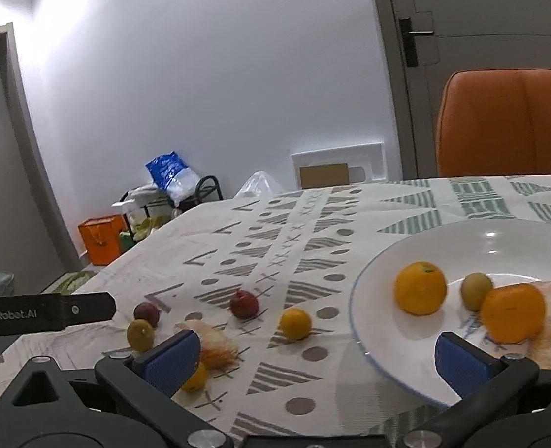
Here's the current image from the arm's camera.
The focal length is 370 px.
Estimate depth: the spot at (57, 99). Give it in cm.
233.8 centimetres
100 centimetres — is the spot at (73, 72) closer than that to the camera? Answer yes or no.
No
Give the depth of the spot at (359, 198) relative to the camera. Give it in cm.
51.1 centimetres
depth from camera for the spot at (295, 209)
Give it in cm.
53.4 centimetres
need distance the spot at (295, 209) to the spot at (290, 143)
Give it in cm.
140.3 centimetres
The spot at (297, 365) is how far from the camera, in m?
0.246 metres
